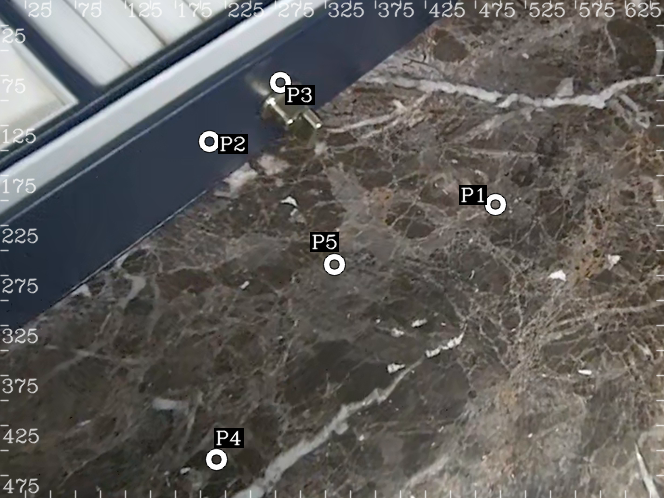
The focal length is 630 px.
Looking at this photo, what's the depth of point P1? 26.7 centimeters
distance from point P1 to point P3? 10.0 centimeters
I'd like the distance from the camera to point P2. 23.2 centimeters
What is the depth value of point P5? 25.5 centimeters
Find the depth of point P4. 23.2 centimeters
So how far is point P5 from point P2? 6.2 centimeters
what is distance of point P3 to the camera 23.4 centimeters
